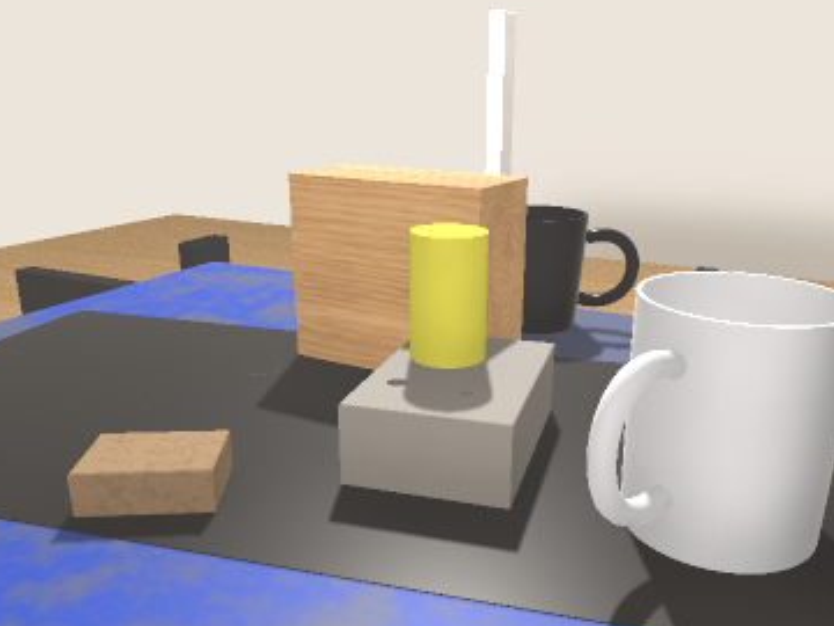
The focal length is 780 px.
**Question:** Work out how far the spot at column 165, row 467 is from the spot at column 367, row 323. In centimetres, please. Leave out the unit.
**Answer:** 18

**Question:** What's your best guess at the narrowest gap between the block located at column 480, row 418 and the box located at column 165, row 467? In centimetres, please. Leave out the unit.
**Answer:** 5

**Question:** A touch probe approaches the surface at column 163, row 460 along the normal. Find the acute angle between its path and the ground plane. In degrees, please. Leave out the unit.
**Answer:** 89

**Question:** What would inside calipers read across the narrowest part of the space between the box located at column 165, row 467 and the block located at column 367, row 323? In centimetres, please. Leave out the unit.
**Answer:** 14

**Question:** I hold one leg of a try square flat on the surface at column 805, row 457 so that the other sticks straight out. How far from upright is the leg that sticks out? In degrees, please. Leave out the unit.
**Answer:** 89

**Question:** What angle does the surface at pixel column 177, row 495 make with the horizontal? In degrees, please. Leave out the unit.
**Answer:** 90

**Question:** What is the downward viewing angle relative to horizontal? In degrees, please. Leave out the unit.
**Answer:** 16

